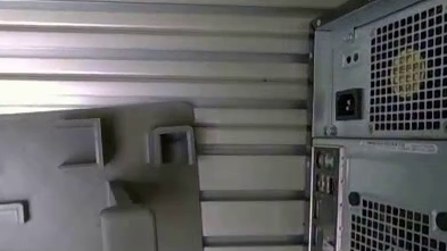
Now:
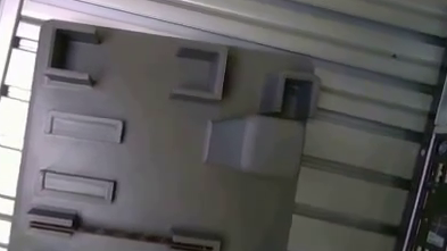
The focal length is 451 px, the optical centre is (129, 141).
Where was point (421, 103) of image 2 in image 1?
[298, 119]
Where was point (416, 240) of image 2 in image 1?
[316, 247]
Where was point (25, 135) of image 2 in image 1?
out of view
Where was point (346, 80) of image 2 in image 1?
[225, 113]
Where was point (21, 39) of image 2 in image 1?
out of view
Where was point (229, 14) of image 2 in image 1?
[103, 76]
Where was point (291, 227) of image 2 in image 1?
out of view
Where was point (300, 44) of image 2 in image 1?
[176, 90]
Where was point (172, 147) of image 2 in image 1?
[76, 214]
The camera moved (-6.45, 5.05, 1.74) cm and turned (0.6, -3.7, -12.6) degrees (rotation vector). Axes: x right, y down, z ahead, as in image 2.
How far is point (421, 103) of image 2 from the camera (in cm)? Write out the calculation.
Same point in image 1: (298, 119)
Lens distortion: small
Corrected for the turn = (298, 119) rotated by (-0.6, 3.7, 12.6) degrees = (332, 165)
Shift in x = 332 − 421 = -89 px
Pixels from centre = 332 − 129 = 203 px
Depth = (focal length × move right − pixels from centre × move ahead) / shift = (451 × (-6.45) − 203 × 1.74) / (-89) = (-2908.95 − 353.22) / (-89) = -3262.17 / (-89) = 36.7 cm
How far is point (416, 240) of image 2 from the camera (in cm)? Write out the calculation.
Same point in image 1: (316, 247)
Lens distortion: too large to triangulate
Depth by eye ≈ 33.7 cm
